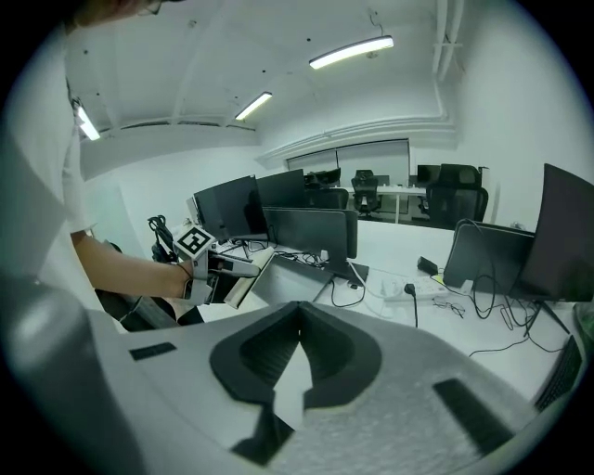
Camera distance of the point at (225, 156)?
375 centimeters
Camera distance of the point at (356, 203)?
277 centimeters
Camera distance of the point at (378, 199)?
259 centimeters
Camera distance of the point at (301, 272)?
62 centimeters
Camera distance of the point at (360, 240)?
83 centimeters
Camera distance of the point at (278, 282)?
58 centimeters
